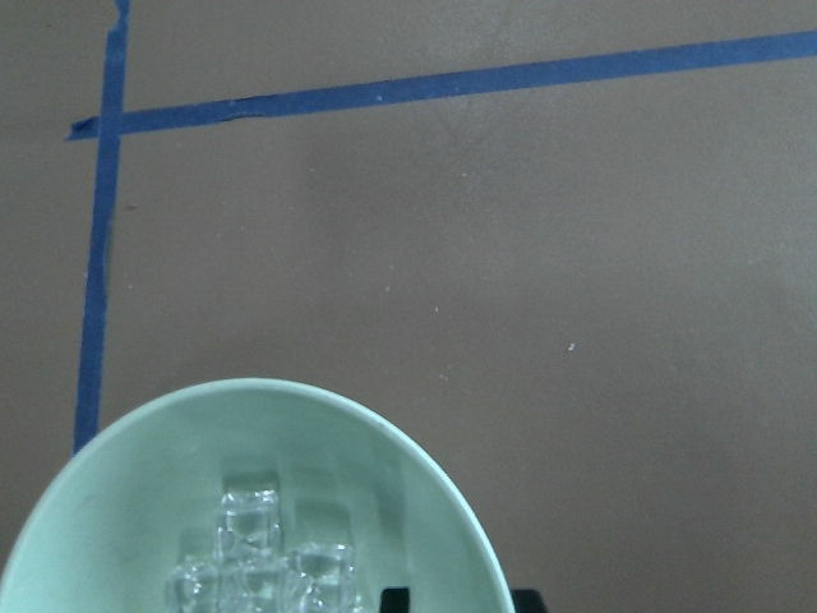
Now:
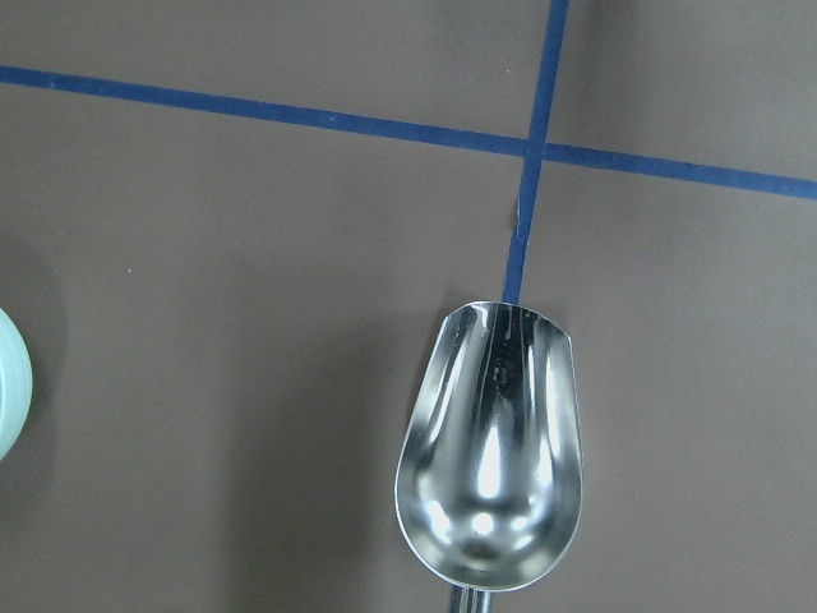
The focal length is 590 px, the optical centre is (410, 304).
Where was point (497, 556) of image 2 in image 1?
out of view
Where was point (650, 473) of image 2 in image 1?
out of view
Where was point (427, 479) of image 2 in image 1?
out of view
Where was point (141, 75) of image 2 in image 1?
[515, 52]
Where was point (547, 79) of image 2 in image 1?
out of view
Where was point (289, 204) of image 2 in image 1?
out of view
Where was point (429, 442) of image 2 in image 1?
out of view
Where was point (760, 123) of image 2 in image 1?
out of view
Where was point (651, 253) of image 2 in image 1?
out of view
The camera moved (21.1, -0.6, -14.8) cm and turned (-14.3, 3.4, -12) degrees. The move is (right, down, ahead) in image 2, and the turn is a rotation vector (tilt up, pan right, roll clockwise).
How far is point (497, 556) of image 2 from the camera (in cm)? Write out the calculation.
Same point in image 1: out of view, so can't triangulate
Estimated depth ≈ 31.5 cm
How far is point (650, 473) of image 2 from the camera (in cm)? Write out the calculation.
Same point in image 1: out of view, so can't triangulate
Estimated depth ≈ 33.9 cm
